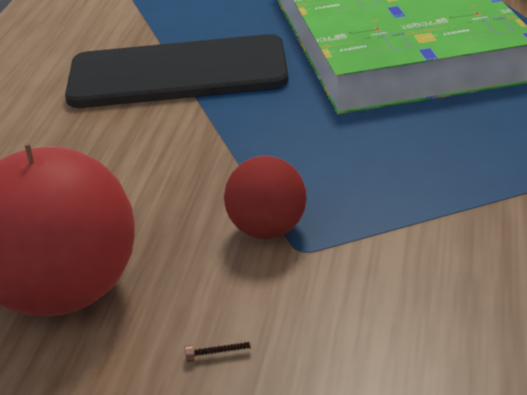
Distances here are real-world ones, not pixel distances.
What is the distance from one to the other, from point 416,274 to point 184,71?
254 millimetres

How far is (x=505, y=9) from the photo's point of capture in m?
0.697

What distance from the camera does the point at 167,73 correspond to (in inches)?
27.52

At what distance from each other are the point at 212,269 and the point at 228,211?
0.101 ft

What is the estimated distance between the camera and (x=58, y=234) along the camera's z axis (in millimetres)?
466

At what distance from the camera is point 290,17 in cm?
77.0

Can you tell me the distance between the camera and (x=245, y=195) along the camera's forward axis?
0.525 metres

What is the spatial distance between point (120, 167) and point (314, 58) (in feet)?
0.532

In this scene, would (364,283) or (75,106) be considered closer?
(364,283)

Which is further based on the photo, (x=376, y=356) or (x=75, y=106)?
(x=75, y=106)

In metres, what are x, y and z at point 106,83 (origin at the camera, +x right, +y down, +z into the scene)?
(-0.104, -0.075, 0.694)

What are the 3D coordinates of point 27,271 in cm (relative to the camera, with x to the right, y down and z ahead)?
(-10.5, 3.3, 46.7)

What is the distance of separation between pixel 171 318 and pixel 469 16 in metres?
0.316

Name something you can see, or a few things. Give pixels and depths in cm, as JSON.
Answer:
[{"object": "ball", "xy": [265, 197], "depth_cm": 52.3}, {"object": "phone", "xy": [176, 71], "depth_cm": 70.1}]

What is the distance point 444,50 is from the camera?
654 mm

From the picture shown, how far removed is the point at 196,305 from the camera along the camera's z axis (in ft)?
1.674

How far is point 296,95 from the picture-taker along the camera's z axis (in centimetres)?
67.7

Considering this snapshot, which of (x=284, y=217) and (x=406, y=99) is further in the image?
(x=406, y=99)
